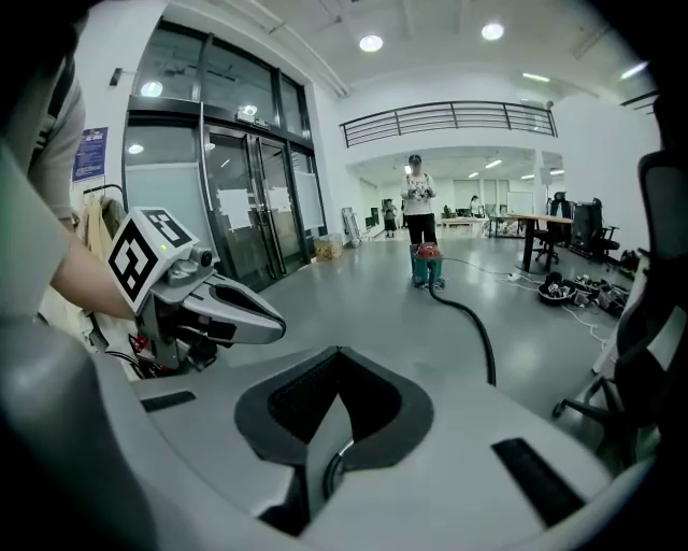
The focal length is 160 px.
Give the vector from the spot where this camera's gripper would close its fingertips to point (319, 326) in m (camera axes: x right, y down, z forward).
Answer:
(-0.160, 0.462, 1.300)

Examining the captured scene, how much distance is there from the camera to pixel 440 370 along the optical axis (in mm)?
764

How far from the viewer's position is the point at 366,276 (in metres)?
2.388

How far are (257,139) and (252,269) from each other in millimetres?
2139

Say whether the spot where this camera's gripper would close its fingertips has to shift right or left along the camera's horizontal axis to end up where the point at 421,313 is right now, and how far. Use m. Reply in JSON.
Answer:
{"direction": "right", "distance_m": 0.740}

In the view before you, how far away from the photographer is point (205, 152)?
1.434 meters

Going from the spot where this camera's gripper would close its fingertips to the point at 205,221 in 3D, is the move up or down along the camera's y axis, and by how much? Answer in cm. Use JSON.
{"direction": "up", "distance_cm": 65.1}

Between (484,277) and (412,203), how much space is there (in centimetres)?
144.7

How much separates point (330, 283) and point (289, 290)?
612mm

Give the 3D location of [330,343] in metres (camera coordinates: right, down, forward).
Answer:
(-0.060, 0.571, 1.178)

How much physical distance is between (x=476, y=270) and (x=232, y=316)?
2.670 metres

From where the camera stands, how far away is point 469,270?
1.915 meters

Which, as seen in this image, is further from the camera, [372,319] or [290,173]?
[290,173]

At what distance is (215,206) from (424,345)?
8.665ft

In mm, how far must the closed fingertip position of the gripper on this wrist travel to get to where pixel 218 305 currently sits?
110

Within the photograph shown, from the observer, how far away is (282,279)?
9.337 ft

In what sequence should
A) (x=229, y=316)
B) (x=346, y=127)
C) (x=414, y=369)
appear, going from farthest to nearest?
(x=346, y=127) > (x=414, y=369) > (x=229, y=316)

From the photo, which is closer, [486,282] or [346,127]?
[486,282]

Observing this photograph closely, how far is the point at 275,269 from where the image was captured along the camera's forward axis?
2706mm

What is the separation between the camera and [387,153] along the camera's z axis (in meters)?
3.793

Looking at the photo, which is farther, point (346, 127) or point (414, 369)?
point (346, 127)

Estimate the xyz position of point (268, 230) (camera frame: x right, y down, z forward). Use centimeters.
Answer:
(-115.7, -63.3, 252.8)

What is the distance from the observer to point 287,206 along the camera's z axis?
291.2cm

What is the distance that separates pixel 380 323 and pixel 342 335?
1.094 ft

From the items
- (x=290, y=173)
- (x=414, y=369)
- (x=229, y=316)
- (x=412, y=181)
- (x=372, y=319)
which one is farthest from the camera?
(x=290, y=173)

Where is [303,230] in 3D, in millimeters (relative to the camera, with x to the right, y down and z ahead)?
(-712, -789, 3253)

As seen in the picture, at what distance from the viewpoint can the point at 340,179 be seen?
4121 mm
